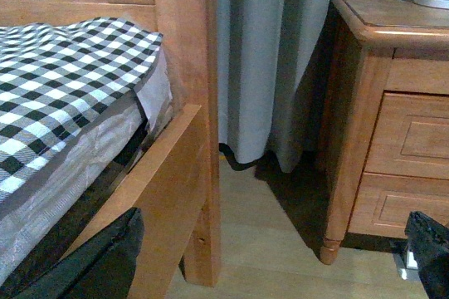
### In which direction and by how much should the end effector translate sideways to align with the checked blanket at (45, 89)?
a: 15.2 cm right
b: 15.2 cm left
b

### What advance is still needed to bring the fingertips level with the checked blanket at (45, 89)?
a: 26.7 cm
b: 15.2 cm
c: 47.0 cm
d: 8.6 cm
b

